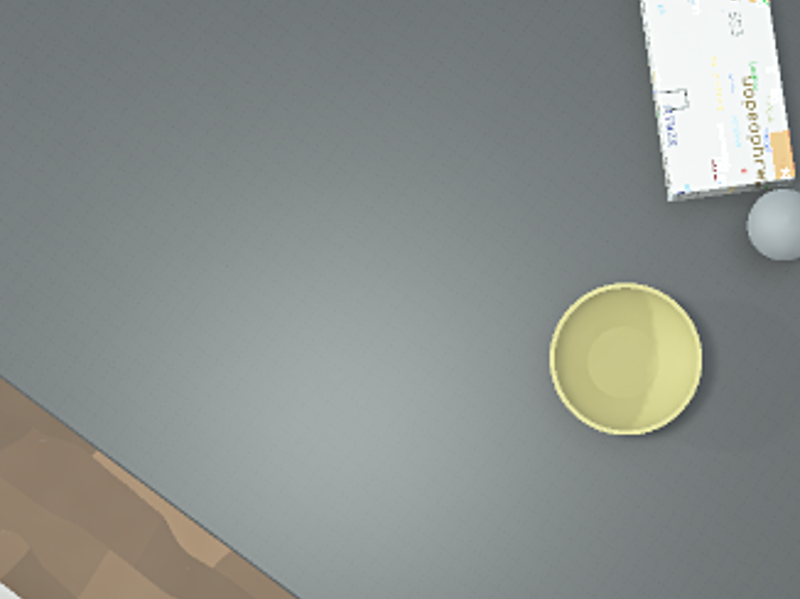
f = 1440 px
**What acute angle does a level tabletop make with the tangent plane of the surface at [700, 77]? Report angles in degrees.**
0

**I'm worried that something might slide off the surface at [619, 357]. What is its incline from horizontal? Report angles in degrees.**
0

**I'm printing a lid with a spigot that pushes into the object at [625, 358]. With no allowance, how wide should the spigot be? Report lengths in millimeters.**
85

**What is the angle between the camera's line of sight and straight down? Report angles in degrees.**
9

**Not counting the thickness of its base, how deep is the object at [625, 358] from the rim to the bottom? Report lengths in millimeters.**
28

